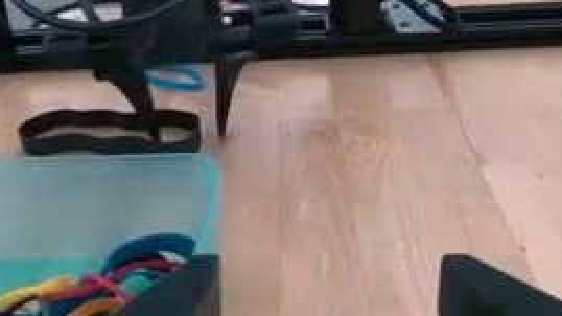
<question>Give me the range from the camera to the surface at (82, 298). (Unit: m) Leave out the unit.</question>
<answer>0.325</answer>
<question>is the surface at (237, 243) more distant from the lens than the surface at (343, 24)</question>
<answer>nope</answer>
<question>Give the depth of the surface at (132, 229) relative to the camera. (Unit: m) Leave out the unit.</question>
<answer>0.402</answer>
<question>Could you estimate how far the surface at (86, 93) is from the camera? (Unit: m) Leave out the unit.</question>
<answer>0.611</answer>
